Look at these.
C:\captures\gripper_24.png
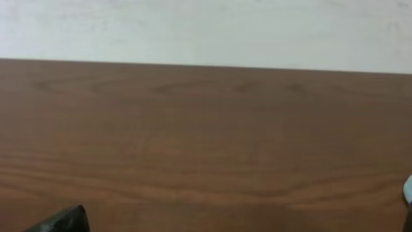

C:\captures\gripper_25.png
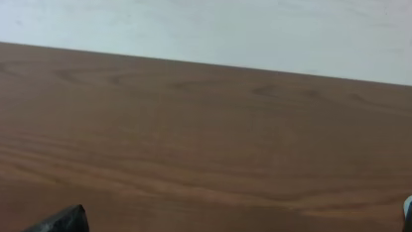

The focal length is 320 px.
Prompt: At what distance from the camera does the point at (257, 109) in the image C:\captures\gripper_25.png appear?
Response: 47.9 centimeters.

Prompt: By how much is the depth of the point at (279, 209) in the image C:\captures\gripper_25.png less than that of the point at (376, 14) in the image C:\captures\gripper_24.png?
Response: 21.5 centimeters.

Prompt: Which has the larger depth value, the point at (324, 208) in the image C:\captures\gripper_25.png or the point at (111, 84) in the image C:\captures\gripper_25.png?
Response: The point at (111, 84) in the image C:\captures\gripper_25.png.

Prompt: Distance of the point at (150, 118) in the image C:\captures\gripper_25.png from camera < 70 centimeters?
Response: Yes.

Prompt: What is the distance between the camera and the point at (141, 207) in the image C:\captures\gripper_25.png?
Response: 31.9 centimeters.

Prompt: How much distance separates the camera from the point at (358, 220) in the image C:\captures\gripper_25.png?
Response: 30.3 centimeters.

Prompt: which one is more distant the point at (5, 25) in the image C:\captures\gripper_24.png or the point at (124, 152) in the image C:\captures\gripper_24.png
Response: The point at (5, 25) in the image C:\captures\gripper_24.png.

